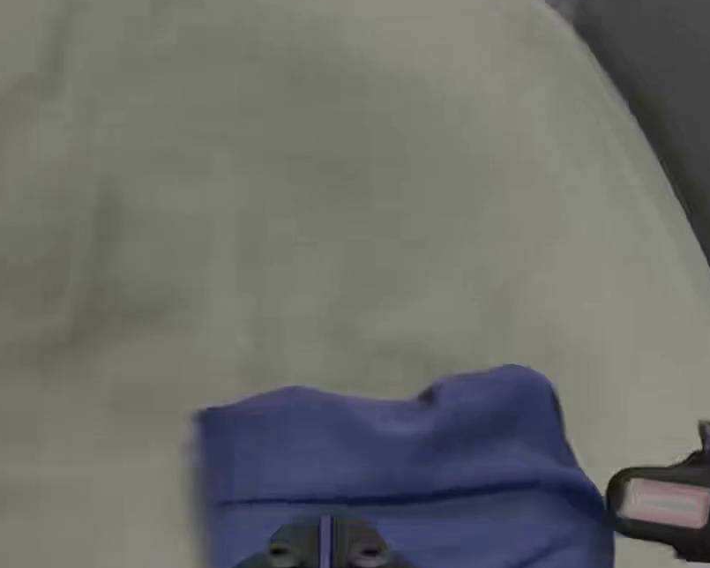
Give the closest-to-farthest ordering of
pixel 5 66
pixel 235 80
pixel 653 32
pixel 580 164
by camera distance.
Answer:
pixel 5 66 → pixel 235 80 → pixel 580 164 → pixel 653 32

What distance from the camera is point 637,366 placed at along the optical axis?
1.610ft

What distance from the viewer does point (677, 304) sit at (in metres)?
0.660

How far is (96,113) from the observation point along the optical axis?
0.250 metres

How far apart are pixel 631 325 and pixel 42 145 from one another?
1.879 feet

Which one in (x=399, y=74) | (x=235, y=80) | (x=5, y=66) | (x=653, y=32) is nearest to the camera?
(x=5, y=66)

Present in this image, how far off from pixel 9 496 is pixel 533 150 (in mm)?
571

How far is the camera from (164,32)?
30.2 cm

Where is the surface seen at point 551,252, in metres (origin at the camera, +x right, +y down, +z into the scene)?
(0.190, -0.031, 0.462)

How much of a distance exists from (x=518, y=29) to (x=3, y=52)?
0.834m

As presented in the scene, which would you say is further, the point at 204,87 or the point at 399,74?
the point at 399,74

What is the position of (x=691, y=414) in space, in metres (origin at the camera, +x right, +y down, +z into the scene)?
(0.445, 0.165, 0.553)

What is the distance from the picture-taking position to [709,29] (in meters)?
0.989

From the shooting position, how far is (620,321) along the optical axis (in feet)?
1.650

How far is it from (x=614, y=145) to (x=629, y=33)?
0.703 metres

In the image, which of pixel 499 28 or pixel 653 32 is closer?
pixel 499 28

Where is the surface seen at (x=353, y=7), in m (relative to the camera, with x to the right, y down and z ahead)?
(0.002, -0.279, 0.460)

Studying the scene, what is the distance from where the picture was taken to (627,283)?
55.9cm

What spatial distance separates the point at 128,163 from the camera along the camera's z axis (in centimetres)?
24.9

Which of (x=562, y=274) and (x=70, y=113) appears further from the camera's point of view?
(x=562, y=274)

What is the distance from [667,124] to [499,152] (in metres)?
0.922

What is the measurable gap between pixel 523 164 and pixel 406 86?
159 millimetres

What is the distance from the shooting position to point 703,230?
97.4cm
